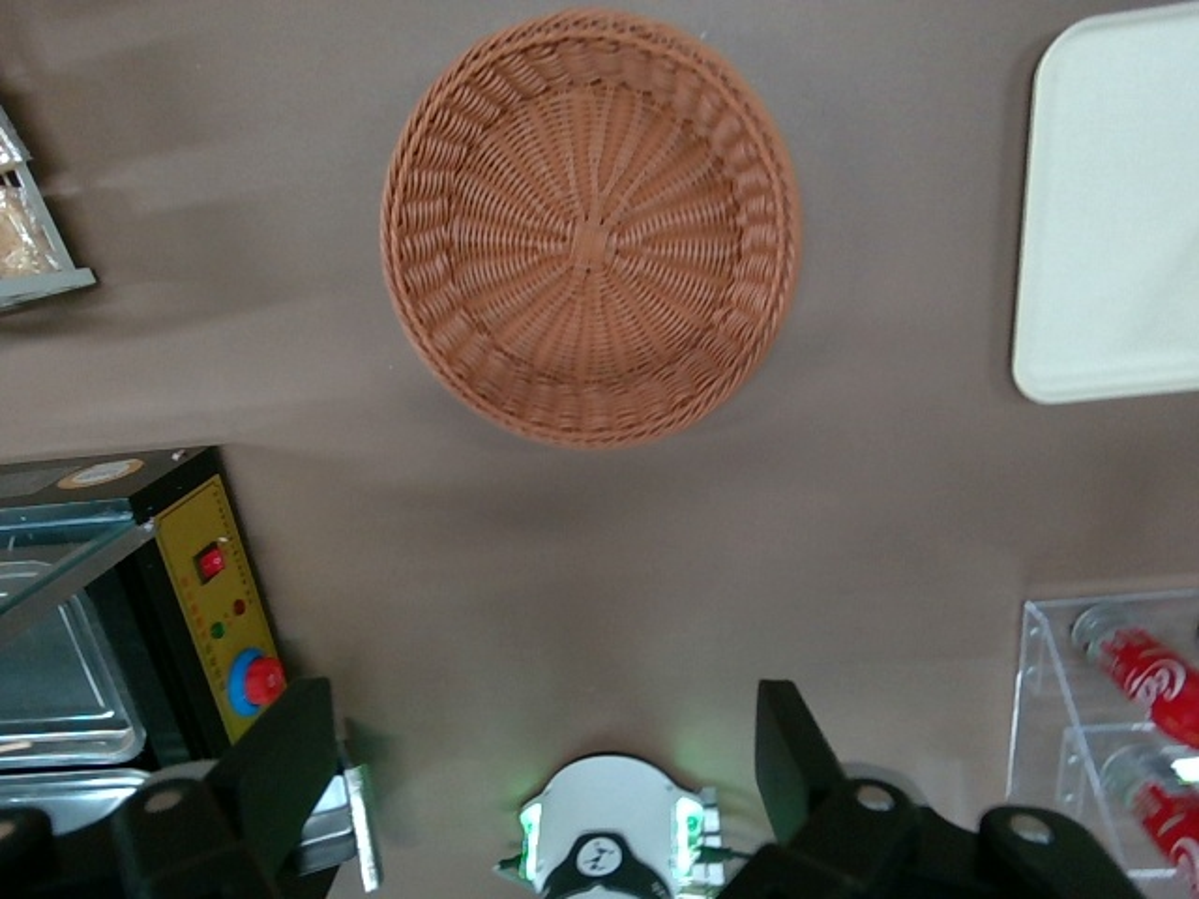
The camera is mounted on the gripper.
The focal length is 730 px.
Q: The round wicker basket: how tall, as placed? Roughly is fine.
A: 2 inches.
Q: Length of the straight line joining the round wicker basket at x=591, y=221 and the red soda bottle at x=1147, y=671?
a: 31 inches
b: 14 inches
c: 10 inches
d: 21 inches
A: d
